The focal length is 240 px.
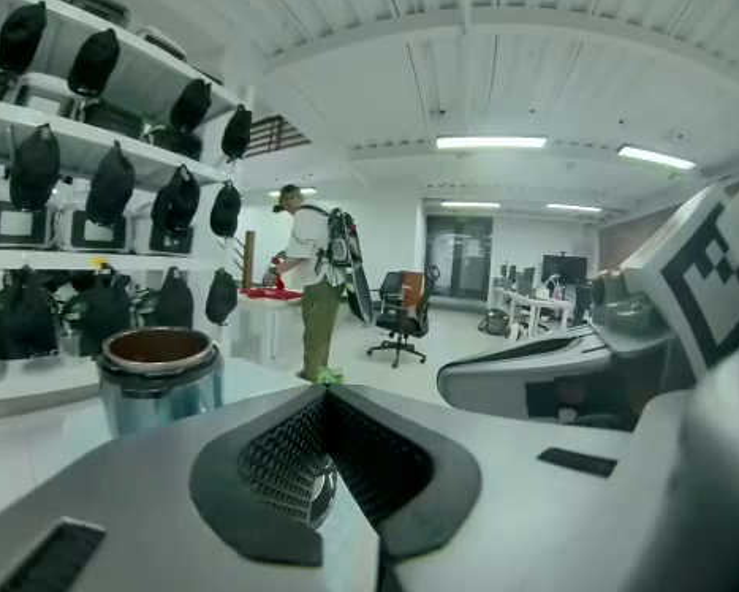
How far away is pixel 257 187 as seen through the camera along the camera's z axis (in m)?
4.43

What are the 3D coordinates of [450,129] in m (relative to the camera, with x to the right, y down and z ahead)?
(1.109, -2.068, 2.606)

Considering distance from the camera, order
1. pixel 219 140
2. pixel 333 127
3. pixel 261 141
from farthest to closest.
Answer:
pixel 261 141 > pixel 333 127 > pixel 219 140

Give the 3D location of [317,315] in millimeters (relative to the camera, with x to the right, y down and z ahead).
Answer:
(-353, 140, 1615)

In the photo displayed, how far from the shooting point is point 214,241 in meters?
1.02

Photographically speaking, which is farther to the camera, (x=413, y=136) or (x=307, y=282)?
(x=413, y=136)

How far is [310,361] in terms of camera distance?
5.466 ft

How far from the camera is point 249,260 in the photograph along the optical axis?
4004 millimetres

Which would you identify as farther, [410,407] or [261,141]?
[261,141]

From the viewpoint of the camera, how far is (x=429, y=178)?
4.17 m

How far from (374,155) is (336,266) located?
256.9cm

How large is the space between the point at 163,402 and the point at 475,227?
17.447 ft

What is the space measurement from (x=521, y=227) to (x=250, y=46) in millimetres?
5396

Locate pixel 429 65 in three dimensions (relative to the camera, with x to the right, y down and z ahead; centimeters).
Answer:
(64.0, -200.4, 158.2)

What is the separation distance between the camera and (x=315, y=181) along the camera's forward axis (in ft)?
14.65

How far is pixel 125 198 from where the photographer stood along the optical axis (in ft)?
1.52

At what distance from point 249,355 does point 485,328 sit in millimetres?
3843

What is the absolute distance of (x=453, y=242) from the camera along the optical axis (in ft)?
15.84

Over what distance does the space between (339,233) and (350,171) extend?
2.90 meters

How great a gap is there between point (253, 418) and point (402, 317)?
2.70 m

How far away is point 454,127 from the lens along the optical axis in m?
2.56

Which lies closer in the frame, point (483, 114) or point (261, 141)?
point (483, 114)

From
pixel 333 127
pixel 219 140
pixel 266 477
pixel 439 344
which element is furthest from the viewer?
pixel 439 344
